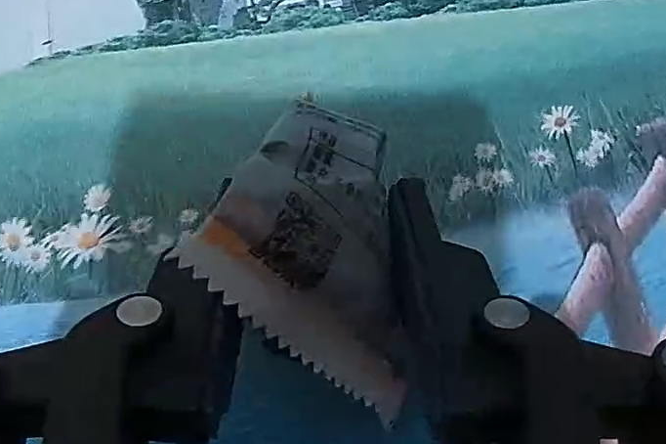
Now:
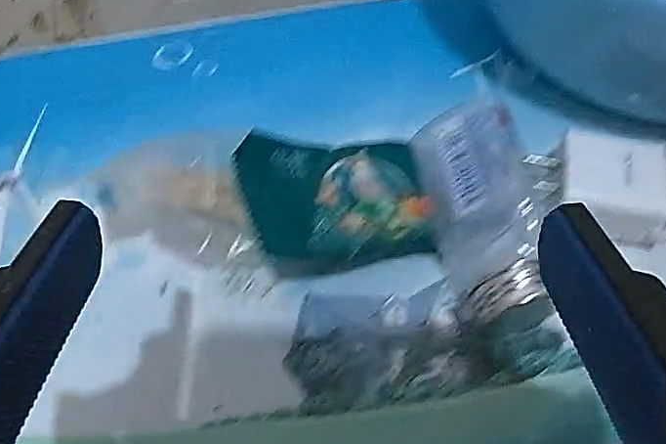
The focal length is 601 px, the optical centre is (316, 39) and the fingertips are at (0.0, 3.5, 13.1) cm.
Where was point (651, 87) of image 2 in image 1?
out of view
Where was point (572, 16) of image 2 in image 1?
out of view
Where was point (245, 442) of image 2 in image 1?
[73, 77]
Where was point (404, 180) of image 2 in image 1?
out of view
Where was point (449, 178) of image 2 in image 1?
out of view
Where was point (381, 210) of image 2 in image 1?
out of view
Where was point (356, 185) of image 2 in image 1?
out of view
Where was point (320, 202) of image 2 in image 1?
out of view
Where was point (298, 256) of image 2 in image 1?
out of view
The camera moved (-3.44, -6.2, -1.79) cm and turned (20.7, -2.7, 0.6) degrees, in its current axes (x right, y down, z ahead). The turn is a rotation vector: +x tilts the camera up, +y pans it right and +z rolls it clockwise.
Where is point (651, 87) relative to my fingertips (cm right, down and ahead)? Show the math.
Match in image 1: out of view, so can't triangulate
Estimated depth ≈ 22.3 cm
Right of the camera ≈ 14.1 cm
Down from the camera ≈ 2.0 cm
From the fingertips = (right, down, depth) - fingertips = (14.1, 2.0, 22.3) - (0.0, 3.5, 13.1) = (14.1, -1.5, 9.2) cm
Between the fingers? no
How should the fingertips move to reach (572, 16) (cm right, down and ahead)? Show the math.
Match in image 1: out of view, so can't triangulate
Estimated depth ≈ 22.2 cm
Right of the camera ≈ 10.1 cm
Down from the camera ≈ -0.9 cm
From the fingertips = (right, down, depth) - fingertips = (10.1, -0.9, 22.2) - (0.0, 3.5, 13.1) = (10.1, -4.4, 9.1) cm
Between the fingers? no
